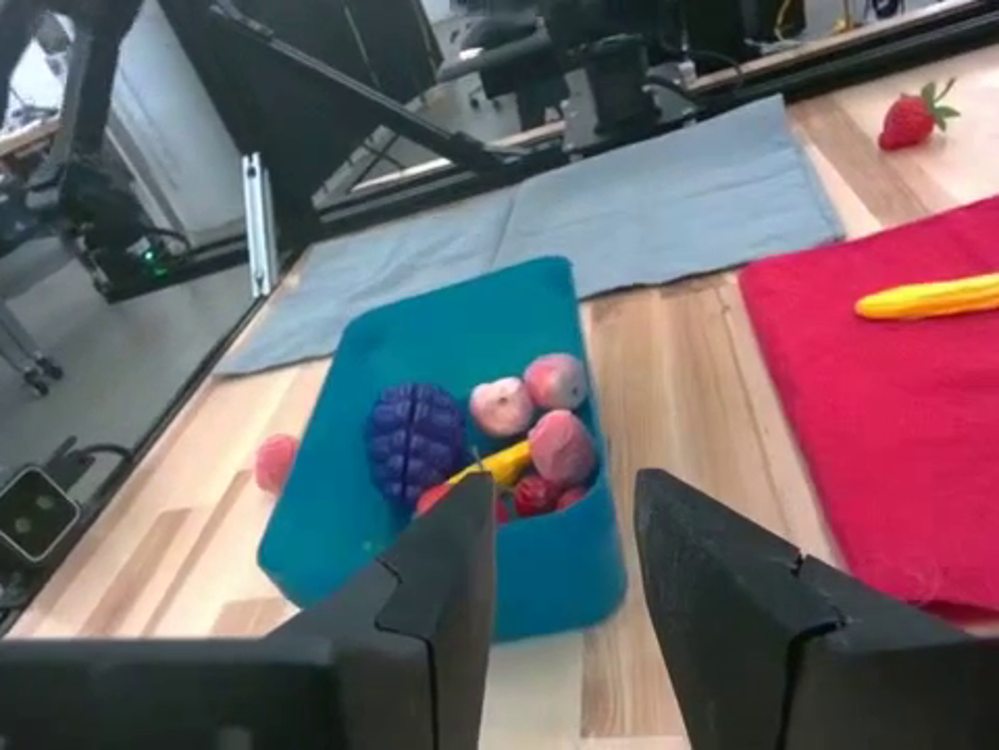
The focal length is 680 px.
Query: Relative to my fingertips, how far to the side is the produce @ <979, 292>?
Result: right 8.0 inches
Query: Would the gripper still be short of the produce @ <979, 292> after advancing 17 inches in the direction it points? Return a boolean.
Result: false
